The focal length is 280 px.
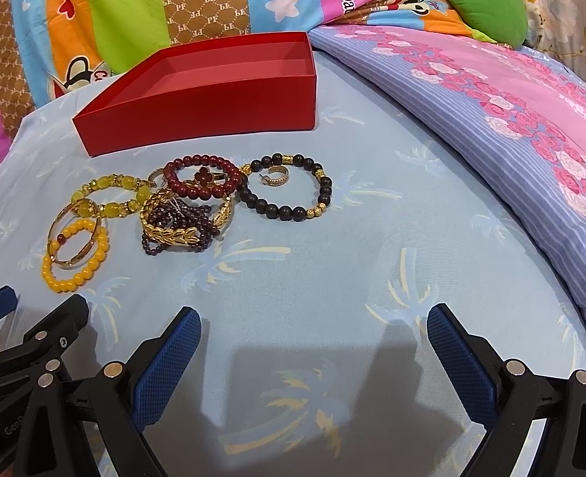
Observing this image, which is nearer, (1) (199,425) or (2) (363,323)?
(1) (199,425)

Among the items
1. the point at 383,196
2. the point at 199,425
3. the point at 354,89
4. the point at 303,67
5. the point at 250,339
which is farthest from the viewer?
the point at 303,67

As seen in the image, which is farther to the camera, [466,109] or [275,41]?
[275,41]

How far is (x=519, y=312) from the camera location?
4.43 inches

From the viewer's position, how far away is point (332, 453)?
86mm

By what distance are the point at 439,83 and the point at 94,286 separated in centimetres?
34.0

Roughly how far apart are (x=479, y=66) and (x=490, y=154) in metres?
0.264

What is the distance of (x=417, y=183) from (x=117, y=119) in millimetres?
259

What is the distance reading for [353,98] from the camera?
0.272 metres

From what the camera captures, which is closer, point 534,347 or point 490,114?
point 534,347

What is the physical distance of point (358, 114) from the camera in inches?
9.69

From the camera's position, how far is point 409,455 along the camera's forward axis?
0.080 metres

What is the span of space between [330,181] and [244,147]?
8.2 centimetres

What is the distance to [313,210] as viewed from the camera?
0.164 meters

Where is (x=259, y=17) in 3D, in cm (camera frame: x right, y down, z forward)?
(-6.4, -36.3, 36.0)

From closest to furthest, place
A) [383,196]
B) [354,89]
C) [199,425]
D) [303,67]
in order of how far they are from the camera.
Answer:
1. [199,425]
2. [383,196]
3. [354,89]
4. [303,67]

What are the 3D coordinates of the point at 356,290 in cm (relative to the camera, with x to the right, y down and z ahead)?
(3.1, 2.5, 13.2)

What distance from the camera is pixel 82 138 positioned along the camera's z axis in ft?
0.702

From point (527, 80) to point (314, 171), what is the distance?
431 mm

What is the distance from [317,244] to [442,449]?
0.121m

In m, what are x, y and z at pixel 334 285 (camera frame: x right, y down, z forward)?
(0.020, 0.023, 0.135)

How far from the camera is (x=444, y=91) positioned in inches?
8.38

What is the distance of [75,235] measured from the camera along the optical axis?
0.549 feet
